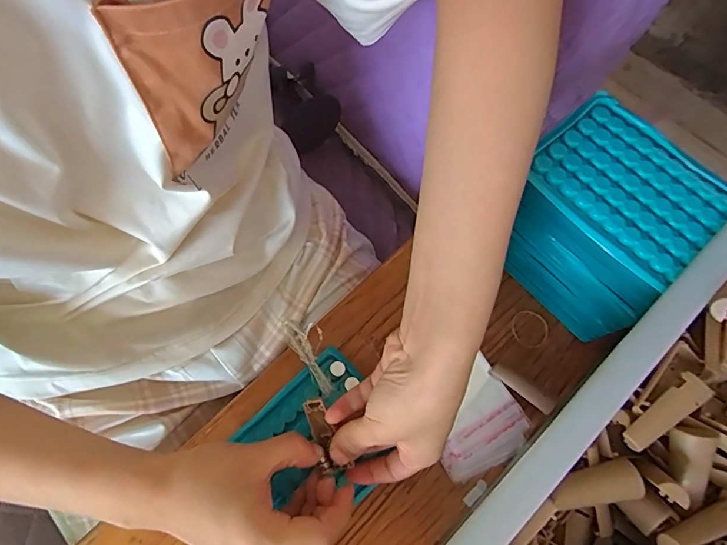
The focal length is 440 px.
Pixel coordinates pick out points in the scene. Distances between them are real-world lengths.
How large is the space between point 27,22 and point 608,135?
13.04 inches

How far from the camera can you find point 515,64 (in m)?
0.223

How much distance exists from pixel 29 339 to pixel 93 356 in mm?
51

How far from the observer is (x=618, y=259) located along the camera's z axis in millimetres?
287

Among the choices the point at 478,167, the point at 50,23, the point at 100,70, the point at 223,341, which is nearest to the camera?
the point at 50,23

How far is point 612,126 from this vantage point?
32.0 cm

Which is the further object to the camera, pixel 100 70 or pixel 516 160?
pixel 516 160

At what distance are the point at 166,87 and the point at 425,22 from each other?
9.42 inches

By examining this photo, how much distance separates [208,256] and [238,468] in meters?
0.151

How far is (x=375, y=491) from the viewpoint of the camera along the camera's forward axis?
33.0cm

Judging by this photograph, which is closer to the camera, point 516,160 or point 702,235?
point 516,160

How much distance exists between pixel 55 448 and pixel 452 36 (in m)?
0.321

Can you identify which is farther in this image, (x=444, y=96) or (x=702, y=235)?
(x=702, y=235)

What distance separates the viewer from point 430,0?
0.344 meters

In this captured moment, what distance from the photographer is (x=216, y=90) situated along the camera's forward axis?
22.1 cm

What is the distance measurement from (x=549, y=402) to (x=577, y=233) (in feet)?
0.423

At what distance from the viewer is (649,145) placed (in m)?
0.313

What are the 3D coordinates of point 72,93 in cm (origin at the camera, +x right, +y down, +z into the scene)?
(-13.5, -8.4, 19.4)

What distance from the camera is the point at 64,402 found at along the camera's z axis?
13.00 inches

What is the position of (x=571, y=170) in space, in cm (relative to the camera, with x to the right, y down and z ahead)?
(13.4, -6.6, 30.5)

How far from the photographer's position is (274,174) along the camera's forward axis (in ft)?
1.226

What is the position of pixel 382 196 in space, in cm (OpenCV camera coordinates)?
(2.2, -9.2, 54.4)

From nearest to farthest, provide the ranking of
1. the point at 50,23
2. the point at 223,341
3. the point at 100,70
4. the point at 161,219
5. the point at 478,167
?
the point at 50,23 < the point at 100,70 < the point at 478,167 < the point at 161,219 < the point at 223,341
